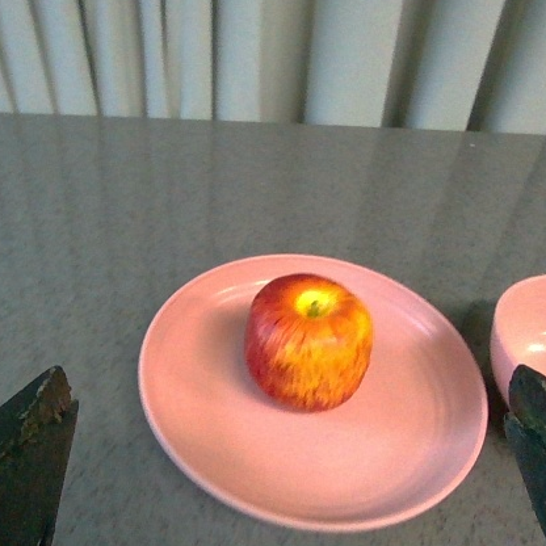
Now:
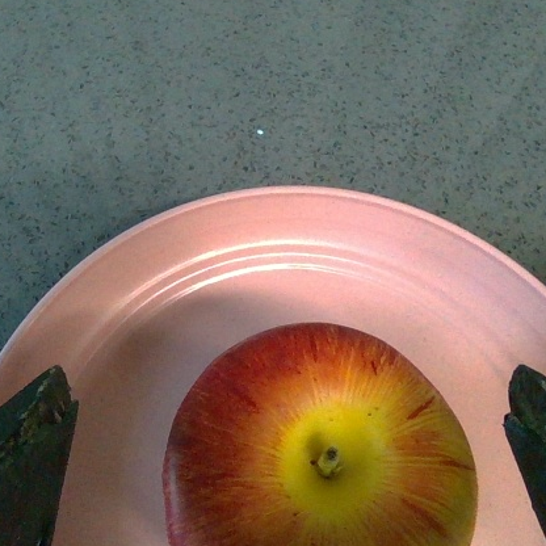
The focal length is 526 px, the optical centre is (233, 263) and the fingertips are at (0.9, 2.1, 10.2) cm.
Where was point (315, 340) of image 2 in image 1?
[310, 276]
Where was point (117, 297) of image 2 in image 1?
[213, 292]
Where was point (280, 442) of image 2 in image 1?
[296, 298]
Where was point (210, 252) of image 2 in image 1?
[260, 278]
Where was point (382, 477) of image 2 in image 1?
[333, 310]
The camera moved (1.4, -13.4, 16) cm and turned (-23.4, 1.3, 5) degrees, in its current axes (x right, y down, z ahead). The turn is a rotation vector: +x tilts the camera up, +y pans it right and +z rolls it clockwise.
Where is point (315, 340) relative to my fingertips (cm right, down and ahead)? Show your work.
Match in image 1: (310, 276)
Lens distortion: small
With the camera's turn undone = (310, 276) rotated by (23.4, -1.3, -5) degrees = (294, 44)
Disparity in y = 44 - 340 = -296 px
Pixels from centre = 44 - 263 = -219 px
Depth = (focal length · move down - pixels from centre · move ahead) / disparity = (526 · (-13.4) - (-219) · 16) / (-296) = (-7048.4 - (-3504)) / (-296) = -3544.4 / (-296) = 12.0 cm
Right of the camera = (x - centre x) · depth / focal length = (315 - 233) · 12.0 / 526 = 1.9 cm
Down from the camera = (y - centre y) · depth / focal length = (340 - 263) · 12.0 / 526 = 1.8 cm
Offset = (right, down, depth) - fingertips = (1.9, 1.8, 12.0) - (0.9, 2.1, 10.2) = (1.0, -0.3, 1.8) cm
Between the fingers? no
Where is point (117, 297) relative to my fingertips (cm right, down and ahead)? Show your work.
Match in image 1: (213, 292)
Lens distortion: small
With the camera's turn undone = (213, 292) rotated by (23.4, -1.3, -5) degrees = (192, 72)
Disparity in y = 72 - 297 = -225 px
Pixels from centre = 72 - 263 = -191 px
Depth = (focal length · move down - pixels from centre · move ahead) / disparity = (526 · (-13.4) - (-191) · 16) / (-225) = (-7048.4 - (-3056)) / (-225) = -3992.4 / (-225) = 17.7 cm
Right of the camera = (x - centre x) · depth / focal length = (117 - 233) · 17.7 / 526 = -3.9 cm
Down from the camera = (y - centre y) · depth / focal length = (297 - 263) · 17.7 / 526 = 1.1 cm
Offset = (right, down, depth) - fingertips = (-3.9, 1.1, 17.7) - (0.9, 2.1, 10.2) = (-4.8, -1.0, 7.5) cm
Between the fingers? no
